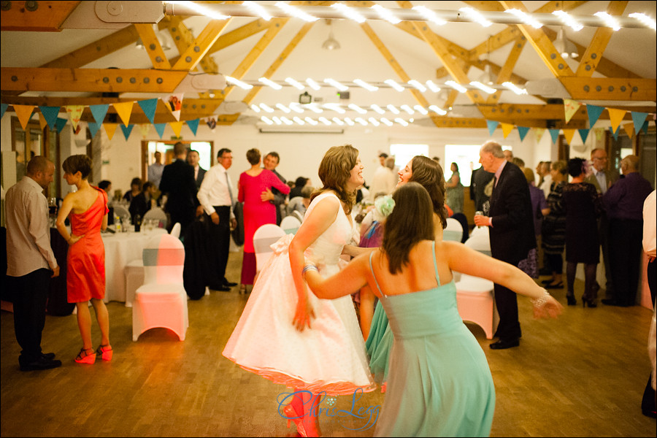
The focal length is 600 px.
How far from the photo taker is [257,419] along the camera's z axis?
10.6 ft

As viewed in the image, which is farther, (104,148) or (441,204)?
(104,148)

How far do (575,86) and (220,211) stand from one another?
14.3ft

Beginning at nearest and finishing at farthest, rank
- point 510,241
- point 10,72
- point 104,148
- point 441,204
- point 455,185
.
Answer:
point 441,204, point 510,241, point 10,72, point 455,185, point 104,148

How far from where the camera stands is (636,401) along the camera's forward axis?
353 cm

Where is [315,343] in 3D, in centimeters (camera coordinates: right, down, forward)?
(-5, 52, 249)

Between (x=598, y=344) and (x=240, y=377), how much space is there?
2860mm

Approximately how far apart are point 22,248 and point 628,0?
7022 millimetres

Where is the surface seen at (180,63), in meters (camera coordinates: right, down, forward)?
(-1.69, -1.78, 6.85)

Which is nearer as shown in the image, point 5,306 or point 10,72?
point 5,306

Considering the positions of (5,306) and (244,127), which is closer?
(5,306)

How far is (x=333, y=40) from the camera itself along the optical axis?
12.5 m

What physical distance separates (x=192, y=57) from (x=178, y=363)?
12.9 ft

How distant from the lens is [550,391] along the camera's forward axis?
370 centimetres

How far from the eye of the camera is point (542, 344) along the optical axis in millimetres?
4754

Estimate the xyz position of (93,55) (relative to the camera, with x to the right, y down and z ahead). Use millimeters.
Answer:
(-3774, -2627, 9586)

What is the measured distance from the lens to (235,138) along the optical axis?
51.4ft

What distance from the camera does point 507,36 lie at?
10664mm

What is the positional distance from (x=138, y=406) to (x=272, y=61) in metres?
13.1

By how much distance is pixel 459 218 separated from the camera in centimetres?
621

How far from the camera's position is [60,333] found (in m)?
4.90

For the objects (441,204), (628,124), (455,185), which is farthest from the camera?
(455,185)

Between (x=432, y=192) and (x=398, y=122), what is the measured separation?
419 inches
